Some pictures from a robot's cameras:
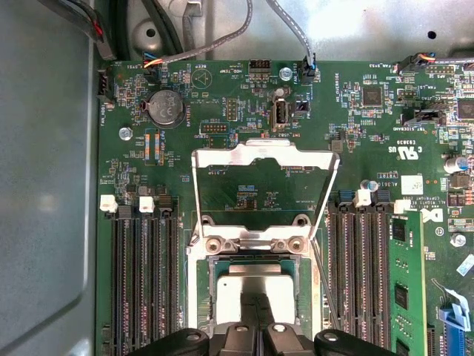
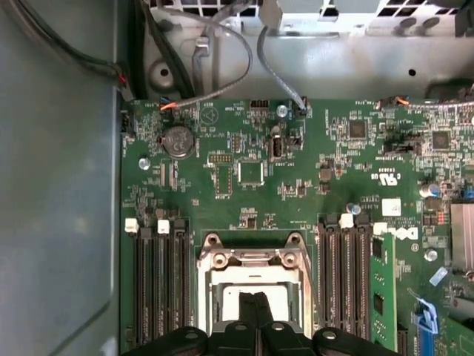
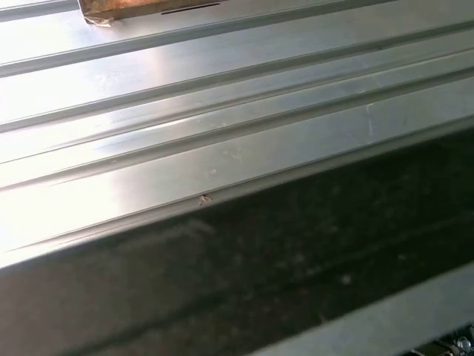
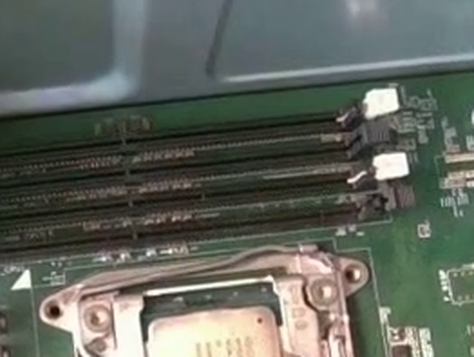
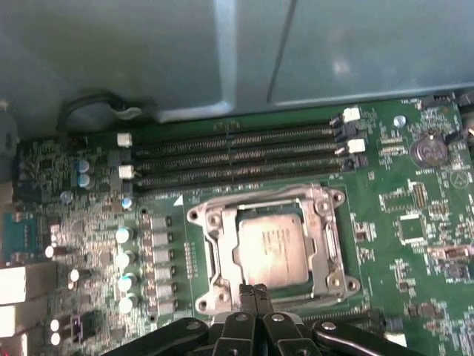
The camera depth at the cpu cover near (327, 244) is 182mm.
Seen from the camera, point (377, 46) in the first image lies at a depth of 190mm.
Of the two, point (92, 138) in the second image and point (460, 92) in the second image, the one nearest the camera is point (92, 138) in the second image.
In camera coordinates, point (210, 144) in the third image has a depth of 194mm.
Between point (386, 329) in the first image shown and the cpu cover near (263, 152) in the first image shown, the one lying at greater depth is point (386, 329) in the first image shown.
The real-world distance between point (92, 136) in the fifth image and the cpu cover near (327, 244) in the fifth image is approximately 169mm.
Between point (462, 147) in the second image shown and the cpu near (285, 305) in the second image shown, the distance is 162mm.
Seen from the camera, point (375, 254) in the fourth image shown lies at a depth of 234mm.
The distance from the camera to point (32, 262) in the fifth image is 178mm.
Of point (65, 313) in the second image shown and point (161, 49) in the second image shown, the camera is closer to point (65, 313) in the second image shown.
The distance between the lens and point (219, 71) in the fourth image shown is 228mm.
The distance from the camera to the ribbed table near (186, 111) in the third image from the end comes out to 199mm.
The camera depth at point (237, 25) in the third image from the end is 214mm.
